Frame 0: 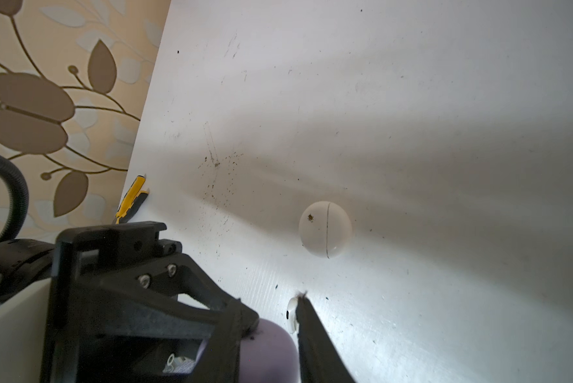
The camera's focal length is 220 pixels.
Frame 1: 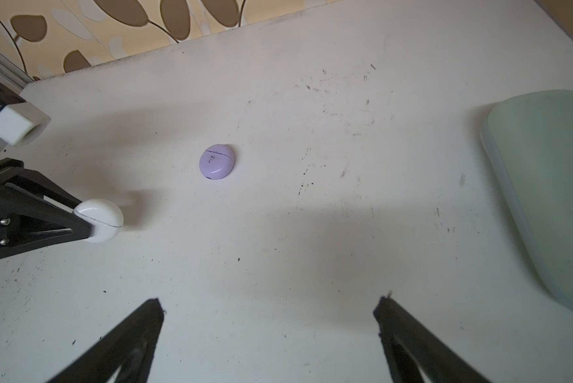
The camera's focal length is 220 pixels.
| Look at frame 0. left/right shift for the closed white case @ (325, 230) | 5.2 centimetres to the right |
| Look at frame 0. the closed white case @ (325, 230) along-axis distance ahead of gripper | 9.5 centimetres |
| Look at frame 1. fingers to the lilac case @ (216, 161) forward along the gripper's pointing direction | 21.4 centimetres |
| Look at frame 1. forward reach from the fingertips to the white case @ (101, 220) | 14.2 centimetres |
